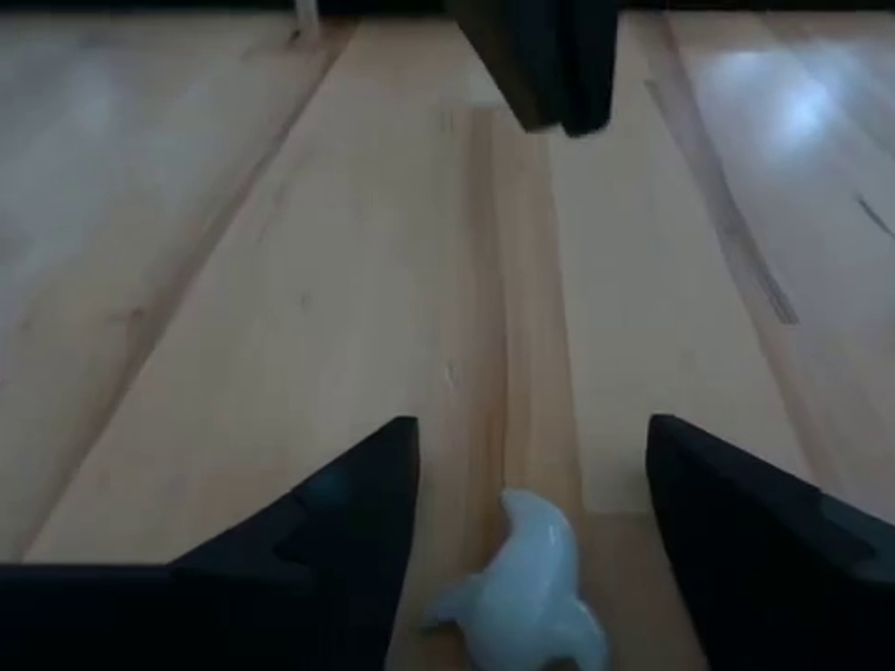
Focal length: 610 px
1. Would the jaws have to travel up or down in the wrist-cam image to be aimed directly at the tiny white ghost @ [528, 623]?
Down, in the camera frame.
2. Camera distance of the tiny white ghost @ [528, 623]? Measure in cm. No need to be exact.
Maybe 9 centimetres.
